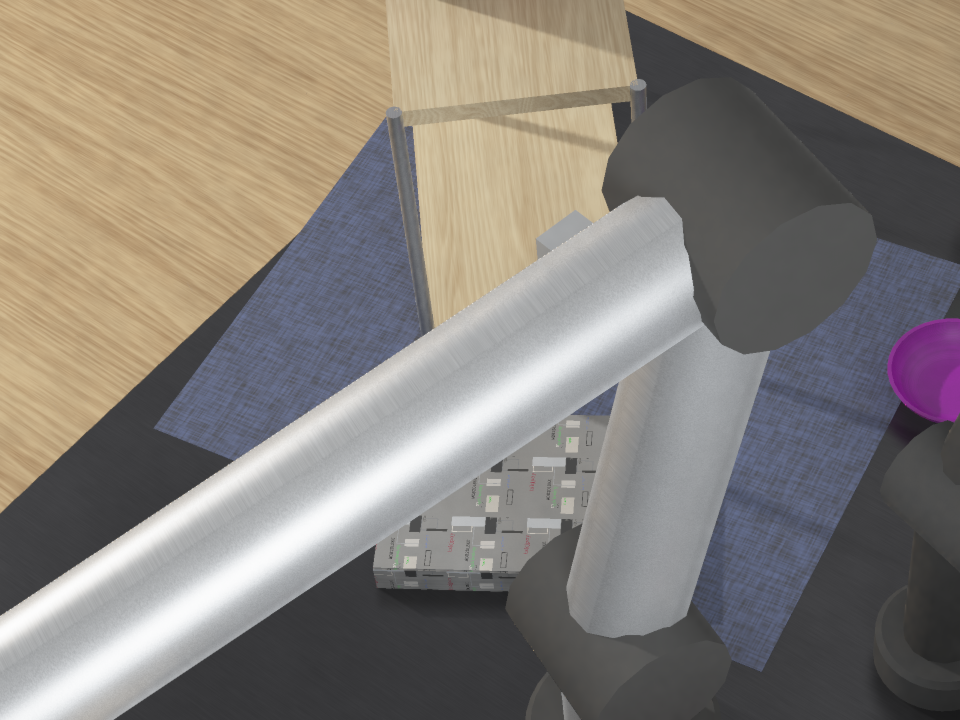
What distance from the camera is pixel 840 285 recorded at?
3.866ft

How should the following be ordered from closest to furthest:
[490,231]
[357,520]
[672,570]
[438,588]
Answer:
[357,520] < [672,570] < [438,588] < [490,231]

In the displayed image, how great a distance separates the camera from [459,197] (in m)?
1.838

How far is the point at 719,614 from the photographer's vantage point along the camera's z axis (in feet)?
5.219

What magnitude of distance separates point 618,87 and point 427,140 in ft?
1.216

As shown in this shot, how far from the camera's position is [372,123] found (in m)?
3.255

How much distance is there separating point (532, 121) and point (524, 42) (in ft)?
1.035

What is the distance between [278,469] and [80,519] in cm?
58.4

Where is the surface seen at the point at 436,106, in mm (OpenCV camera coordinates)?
(-29, -170, 1538)

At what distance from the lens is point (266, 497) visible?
3.718 ft

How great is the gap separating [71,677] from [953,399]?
794 millimetres

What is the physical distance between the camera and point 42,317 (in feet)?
10.093

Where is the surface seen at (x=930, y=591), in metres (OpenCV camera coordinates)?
(0.286, 0.147, 1.455)

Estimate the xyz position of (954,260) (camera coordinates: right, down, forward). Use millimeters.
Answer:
(368, -77, 1774)

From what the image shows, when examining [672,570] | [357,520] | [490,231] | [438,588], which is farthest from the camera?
[490,231]

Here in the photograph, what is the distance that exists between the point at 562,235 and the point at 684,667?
0.467 meters

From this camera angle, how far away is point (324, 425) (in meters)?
1.145

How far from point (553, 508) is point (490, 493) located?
48mm

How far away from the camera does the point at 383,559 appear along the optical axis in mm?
1612

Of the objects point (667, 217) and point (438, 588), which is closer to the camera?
point (667, 217)

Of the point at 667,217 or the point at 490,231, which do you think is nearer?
the point at 667,217

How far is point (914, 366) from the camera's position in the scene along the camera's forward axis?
1.704 m
